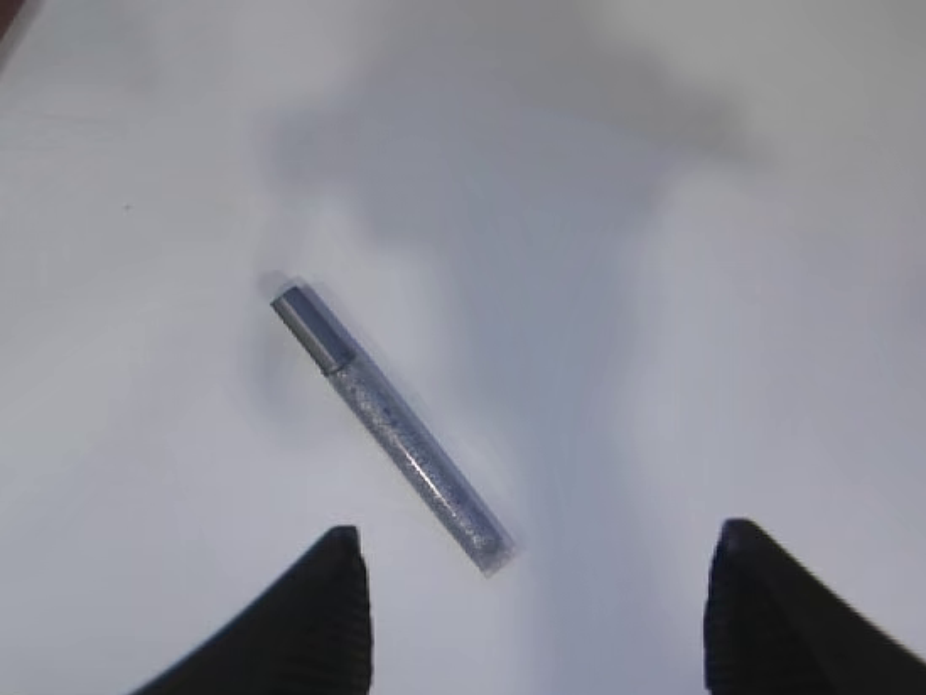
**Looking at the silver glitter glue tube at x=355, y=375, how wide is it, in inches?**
It measures about 0.6 inches.

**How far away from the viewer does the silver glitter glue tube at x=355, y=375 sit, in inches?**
That's 11.7 inches.

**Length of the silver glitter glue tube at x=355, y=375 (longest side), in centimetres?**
close to 13.0 centimetres

